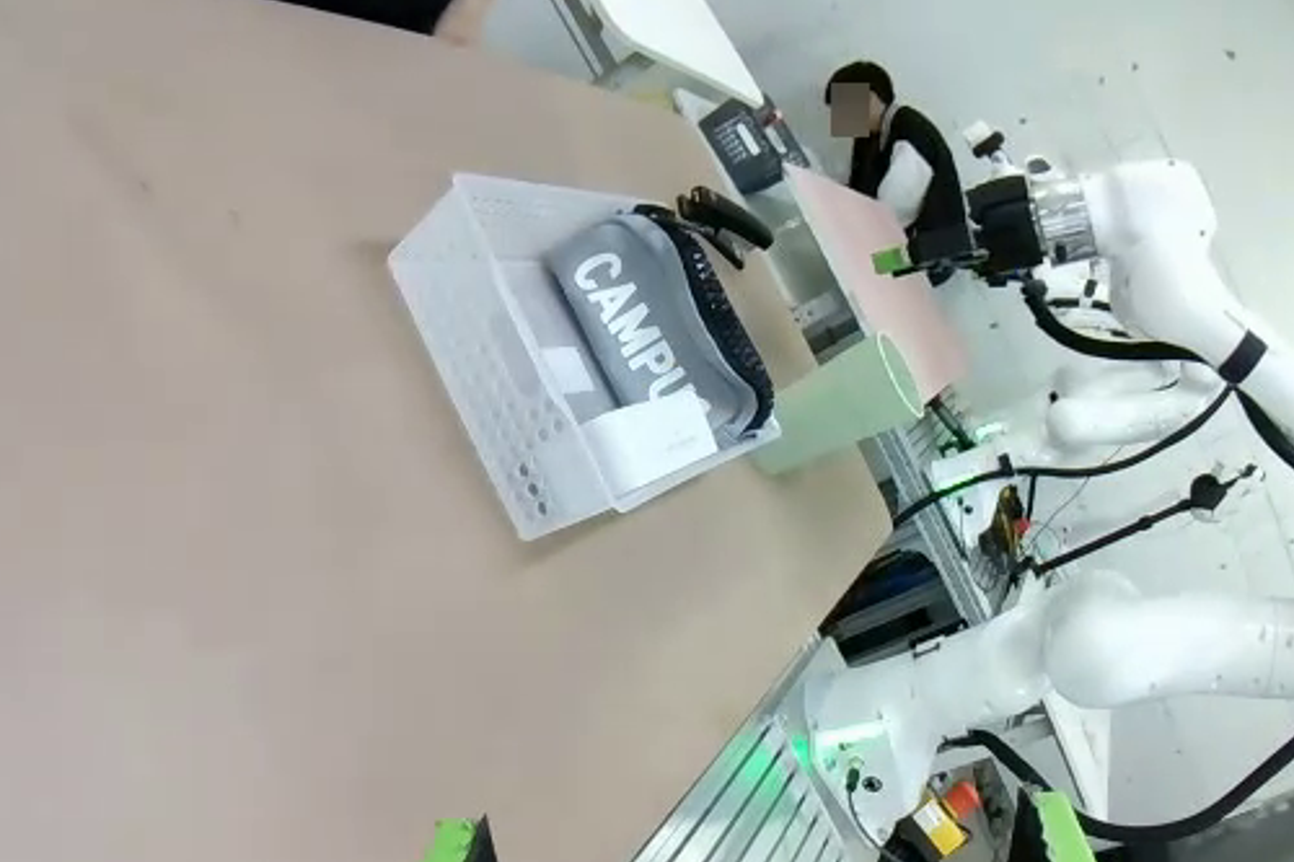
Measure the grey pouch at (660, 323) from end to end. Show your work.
Actual size ~ 18.6 cm
Endpoints: (609, 221), (721, 446)
Size in pixels = sqrt((721 - 609)**2 + (446 - 221)**2) = 251 px
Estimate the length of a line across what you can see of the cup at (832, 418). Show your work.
Actual size ~ 7.4 cm
Endpoints: (813, 370), (844, 447)
Size in pixels = sqrt((844 - 813)**2 + (447 - 370)**2) = 83 px
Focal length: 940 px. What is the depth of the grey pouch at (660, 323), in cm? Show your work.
Depth = focal length * actual size / size in pixels = 940 * 18.6 / 251 = 69.7 cm
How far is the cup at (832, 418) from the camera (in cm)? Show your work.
Depth = focal length * actual size / size in pixels = 940 * 7.4 / 83 = 83.8 cm
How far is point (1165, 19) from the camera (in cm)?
229.7
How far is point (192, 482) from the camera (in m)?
0.367
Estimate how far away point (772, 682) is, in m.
0.734
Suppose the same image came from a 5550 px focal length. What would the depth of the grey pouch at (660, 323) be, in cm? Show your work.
Depth = focal length * actual size / size in pixels = 5550 * 18.6 / 251 = 411.3 cm
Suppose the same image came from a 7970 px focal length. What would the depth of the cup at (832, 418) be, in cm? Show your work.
Depth = focal length * actual size / size in pixels = 7970 * 7.4 / 83 = 710.6 cm
